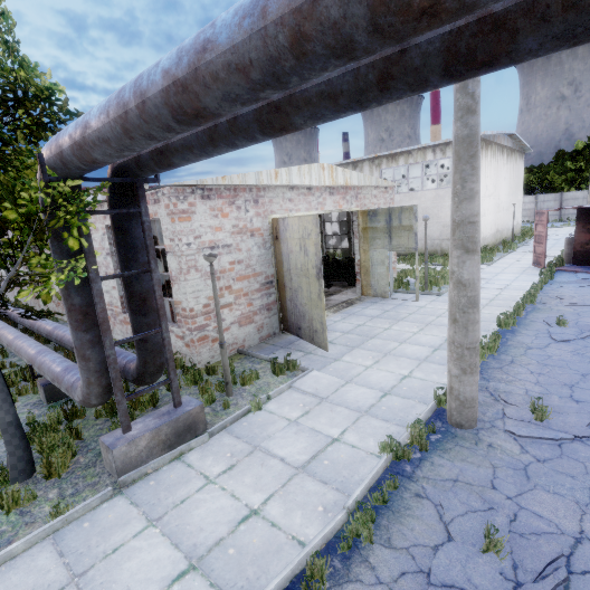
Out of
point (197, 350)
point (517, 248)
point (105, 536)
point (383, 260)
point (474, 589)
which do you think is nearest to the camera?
point (474, 589)

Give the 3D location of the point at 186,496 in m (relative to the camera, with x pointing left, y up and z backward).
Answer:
(1.65, -3.04, -5.34)

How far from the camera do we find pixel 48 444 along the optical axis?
6518 mm

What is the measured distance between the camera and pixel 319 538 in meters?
4.33

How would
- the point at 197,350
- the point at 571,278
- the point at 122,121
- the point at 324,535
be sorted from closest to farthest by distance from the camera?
the point at 122,121 → the point at 324,535 → the point at 197,350 → the point at 571,278

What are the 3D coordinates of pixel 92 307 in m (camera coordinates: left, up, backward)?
(3.40, -0.21, -5.90)

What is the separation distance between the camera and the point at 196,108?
283 centimetres

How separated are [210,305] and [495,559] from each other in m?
8.17

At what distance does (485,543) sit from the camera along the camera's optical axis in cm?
402

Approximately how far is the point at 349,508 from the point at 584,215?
2043cm

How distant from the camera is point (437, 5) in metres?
1.66

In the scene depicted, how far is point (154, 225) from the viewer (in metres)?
14.5

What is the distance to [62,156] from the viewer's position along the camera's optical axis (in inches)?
180

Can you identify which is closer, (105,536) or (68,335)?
(105,536)

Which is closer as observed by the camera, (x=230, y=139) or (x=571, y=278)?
(x=230, y=139)

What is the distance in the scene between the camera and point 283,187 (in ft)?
39.8

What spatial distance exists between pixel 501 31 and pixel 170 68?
228 centimetres

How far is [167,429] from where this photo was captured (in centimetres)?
636

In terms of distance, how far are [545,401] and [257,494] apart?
5.79 metres

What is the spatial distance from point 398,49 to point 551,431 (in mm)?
6478

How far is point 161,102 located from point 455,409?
6406mm

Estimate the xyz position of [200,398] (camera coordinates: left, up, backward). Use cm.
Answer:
(212, -230, -791)

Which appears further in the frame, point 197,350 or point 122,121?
point 197,350
